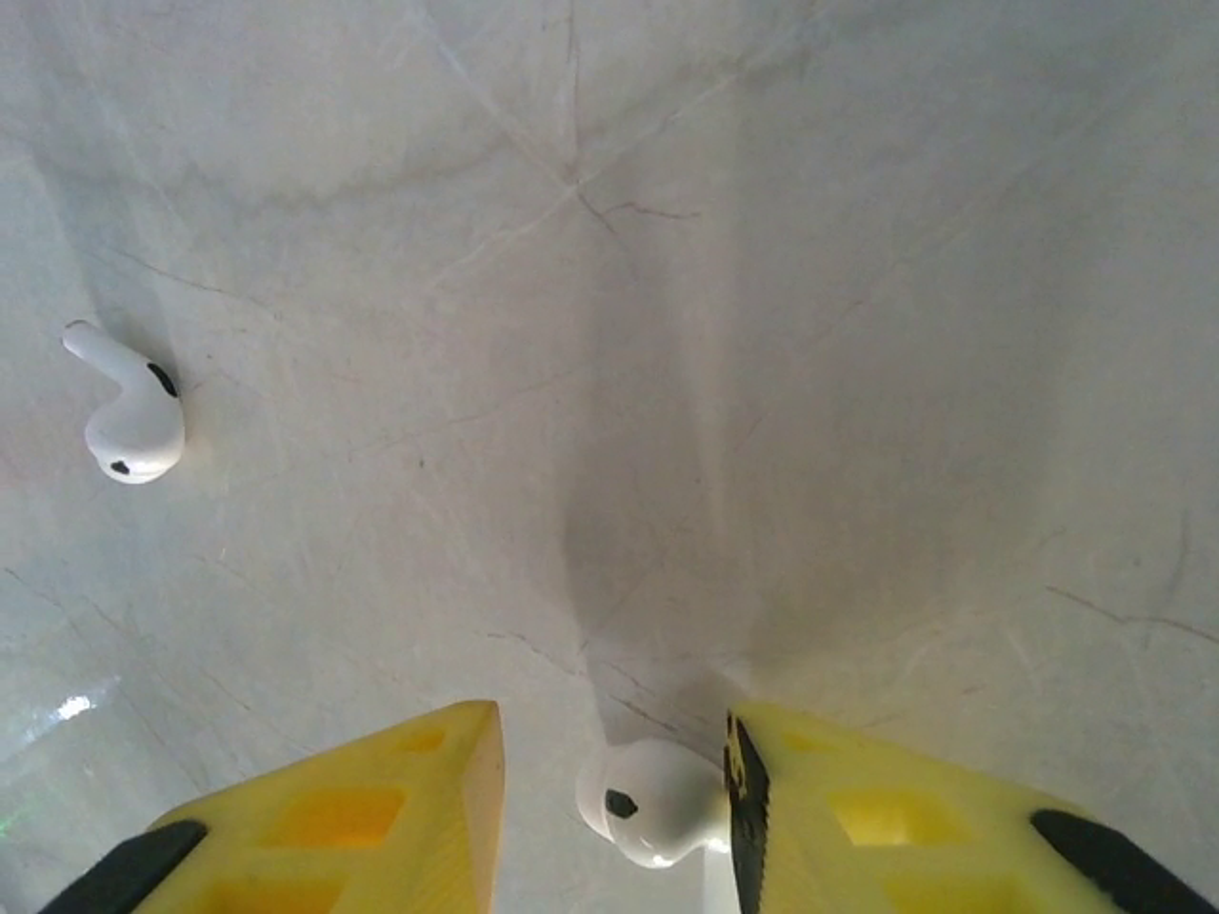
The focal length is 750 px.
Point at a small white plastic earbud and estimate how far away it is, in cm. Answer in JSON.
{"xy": [138, 433], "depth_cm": 12.8}
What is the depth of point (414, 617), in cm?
12.2
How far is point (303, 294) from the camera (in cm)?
11.2
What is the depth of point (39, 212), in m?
0.141
